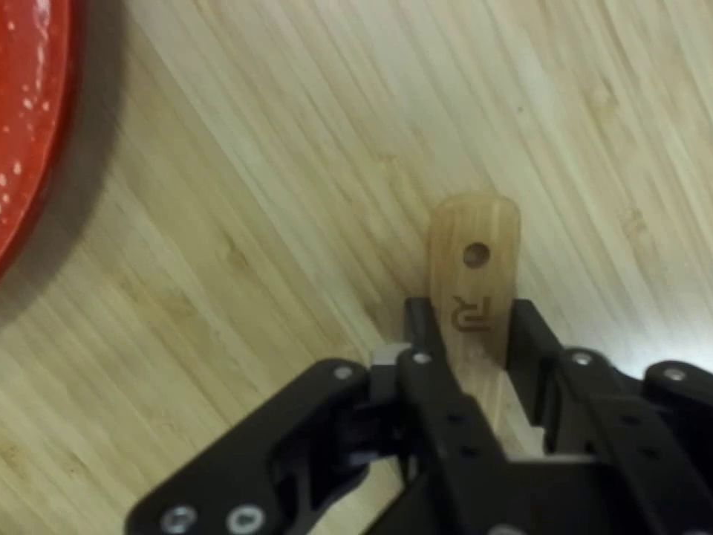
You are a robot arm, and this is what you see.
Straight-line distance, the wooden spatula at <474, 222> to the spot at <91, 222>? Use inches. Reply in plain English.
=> roughly 4.6 in
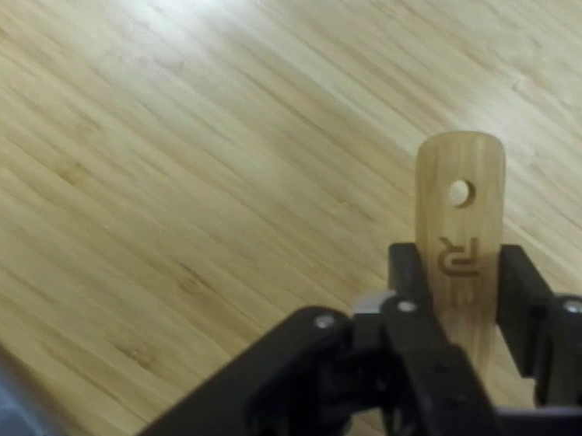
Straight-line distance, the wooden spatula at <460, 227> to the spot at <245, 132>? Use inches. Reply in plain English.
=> roughly 3.8 in
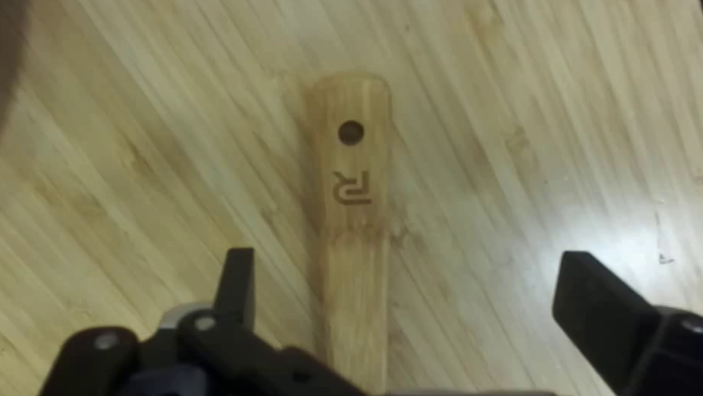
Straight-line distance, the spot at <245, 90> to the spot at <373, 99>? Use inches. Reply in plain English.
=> roughly 1.6 in
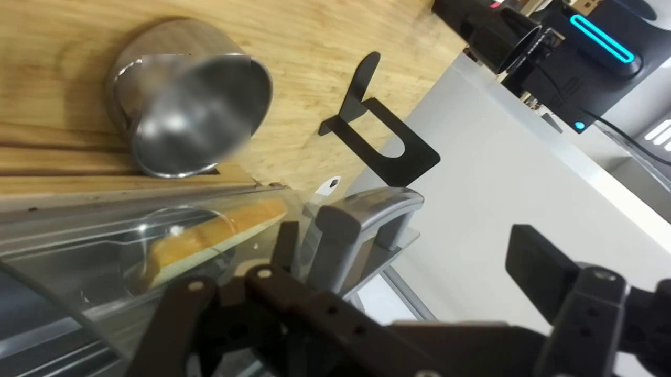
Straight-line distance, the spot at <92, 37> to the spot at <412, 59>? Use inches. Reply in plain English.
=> roughly 19.4 in
